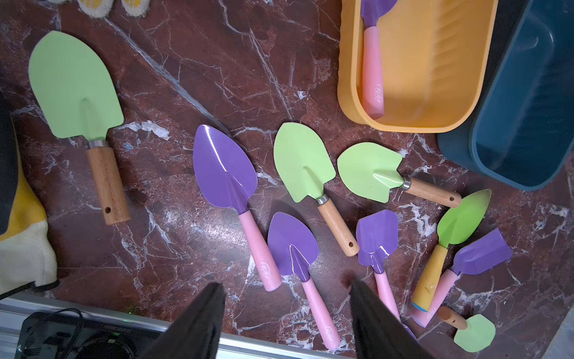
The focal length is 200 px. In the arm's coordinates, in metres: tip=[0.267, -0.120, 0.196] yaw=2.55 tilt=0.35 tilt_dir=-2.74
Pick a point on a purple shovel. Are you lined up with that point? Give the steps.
Purple shovel: at (226, 177)
Spot straight below the gripper: (258, 192)
Offset right in the picture: about -0.041 m
Offset up in the picture: about 0.023 m
Picture right, in the arm's axes = (cos(yaw), sin(yaw)) = (cos(2.55), sin(2.55)) = (-0.830, 0.558)
Picture up, in the arm's axes = (-sin(yaw), cos(yaw)) = (-0.558, -0.830)
Move = offset right * picture right + offset up * picture up = -0.041 * (-0.830, 0.558) + 0.023 * (-0.558, -0.830) = (0.021, -0.042) m
Goal = tip + move = (0.267, -0.120) + (0.021, -0.042) = (0.288, -0.162) m
Distance to move = sqrt(0.021^2 + (-0.042)^2) = 0.047 m
Lined up (within 0.02 m)? 0.047 >= 0.02, so no
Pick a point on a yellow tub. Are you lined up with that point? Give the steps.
Yellow tub: at (435, 35)
Spot straight below the gripper: (258, 192)
Offset right in the picture: about 0.243 m
Offset up in the picture: about 0.196 m
Picture right, in the arm's axes = (cos(yaw), sin(yaw)) = (cos(2.55), sin(2.55)) = (-0.830, 0.558)
Picture up, in the arm's axes = (-sin(yaw), cos(yaw)) = (-0.558, -0.830)
Move = offset right * picture right + offset up * picture up = 0.243 * (-0.830, 0.558) + 0.196 * (-0.558, -0.830) = (-0.311, -0.027) m
Goal = tip + move = (0.267, -0.120) + (-0.311, -0.027) = (-0.044, -0.147) m
Distance to move = sqrt((-0.311)^2 + (-0.027)^2) = 0.312 m
Lined up (within 0.02 m)? 0.312 >= 0.02, so no
